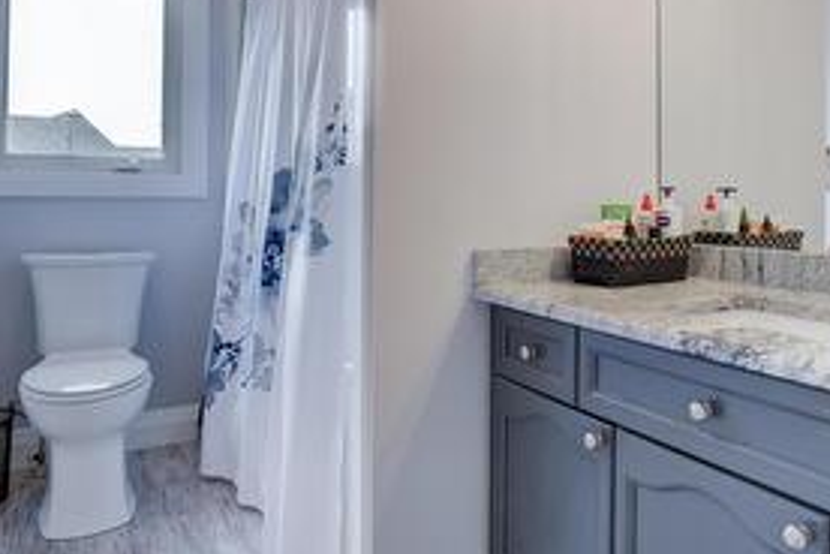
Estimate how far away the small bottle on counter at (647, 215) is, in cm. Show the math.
Opposite edges: (645, 191), (646, 238)
Actual size ≈ 12.2 cm
Apparent size = √((646 − 645)² + (238 − 191)²) = 47 px
Focal length ≈ 690 px
Depth = focal length × actual size ÷ apparent size = 690 × 12.2 ÷ 47 = 179.1 cm
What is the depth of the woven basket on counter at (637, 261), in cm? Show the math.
Opposite edges: (568, 259), (690, 262)
Actual size ≈ 29.8 cm
Apparent size = √((690 − 568)² + (262 − 259)²) = 122 px
Depth = focal length × actual size ÷ apparent size = 690 × 29.8 ÷ 122 = 168.5 cm
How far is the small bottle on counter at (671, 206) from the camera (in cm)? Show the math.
Opposite edges: (667, 183), (673, 235)
Actual size ≈ 13.9 cm
Apparent size = √((673 − 667)² + (235 − 183)²) = 52 px
Depth = focal length × actual size ÷ apparent size = 690 × 13.9 ÷ 52 = 184.4 cm
